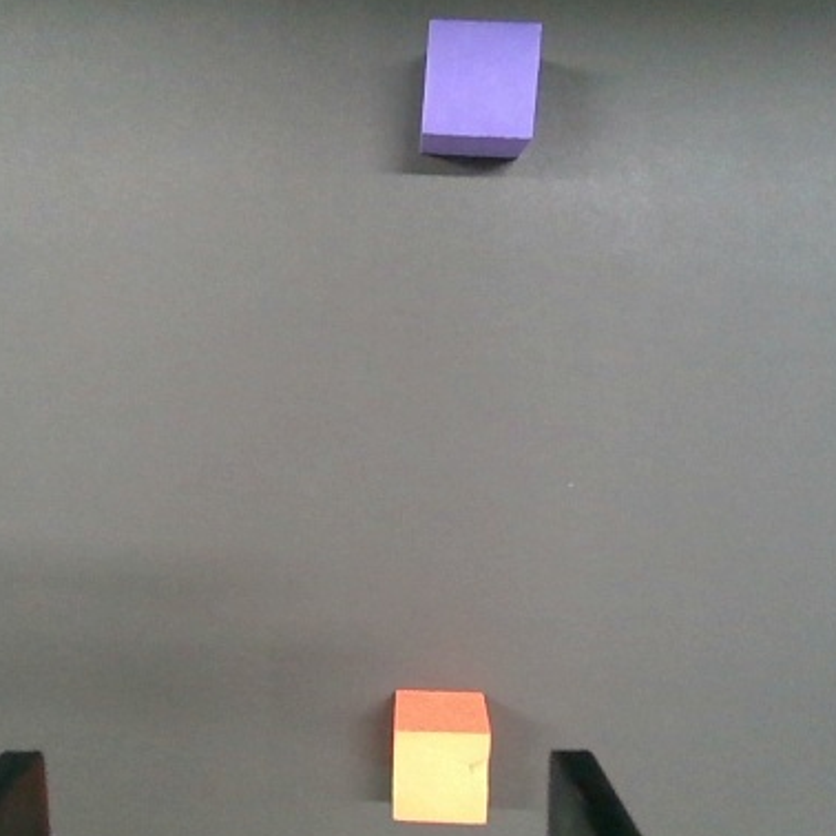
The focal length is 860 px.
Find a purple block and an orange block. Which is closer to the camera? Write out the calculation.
Purple block: pixel (481, 65), depth ≈ 46.7 cm
Orange block: pixel (443, 728), depth ≈ 54.7 cm
Comparison: 46.7 < 54.7
Answer: purple block
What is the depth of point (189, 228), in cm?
55.1
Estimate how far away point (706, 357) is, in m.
0.540
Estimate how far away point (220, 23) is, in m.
0.528
